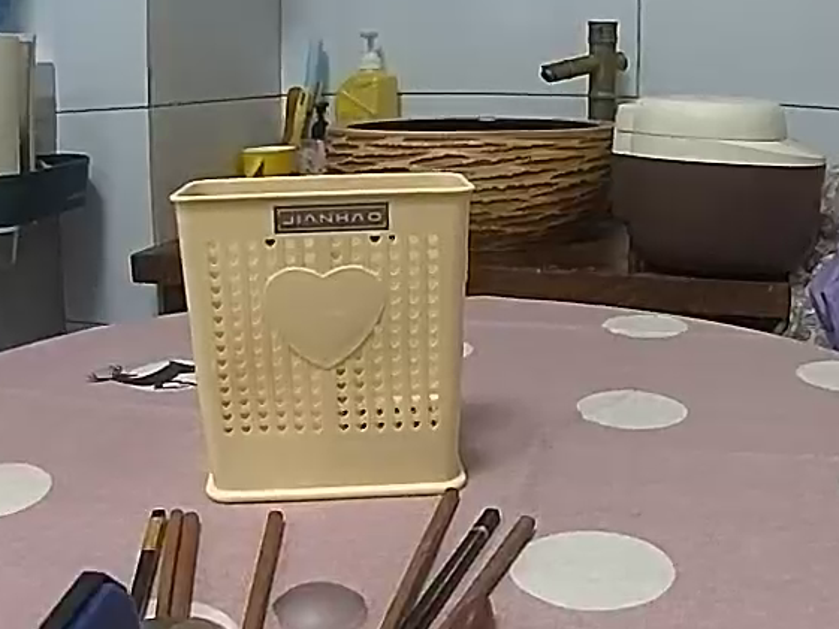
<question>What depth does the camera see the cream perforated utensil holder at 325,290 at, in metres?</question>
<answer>0.427 metres</answer>
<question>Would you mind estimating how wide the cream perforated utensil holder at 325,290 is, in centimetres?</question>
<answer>13.1 centimetres</answer>
